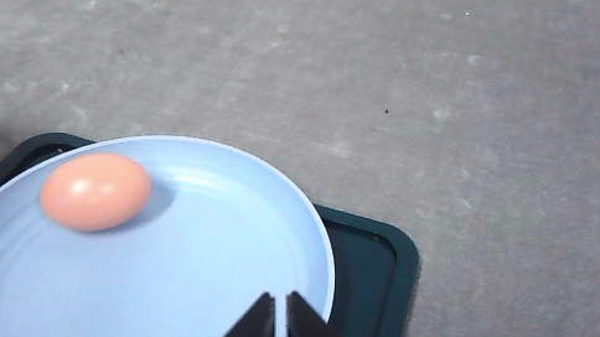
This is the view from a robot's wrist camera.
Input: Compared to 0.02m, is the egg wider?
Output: yes
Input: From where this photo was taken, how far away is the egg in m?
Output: 0.30
